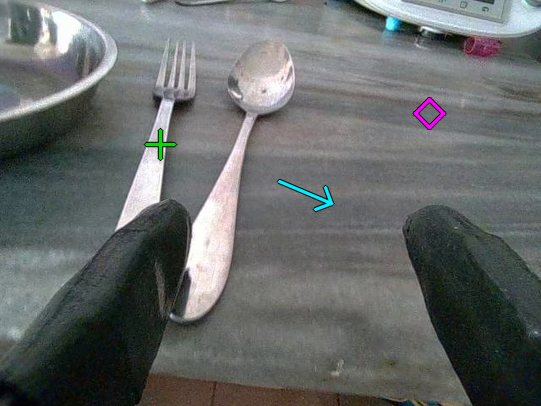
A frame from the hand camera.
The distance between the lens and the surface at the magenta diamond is 226 millimeters.
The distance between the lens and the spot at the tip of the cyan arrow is 143 millimeters.
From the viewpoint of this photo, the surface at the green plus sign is 147 millimeters away.
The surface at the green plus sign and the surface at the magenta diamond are 175 millimeters apart.
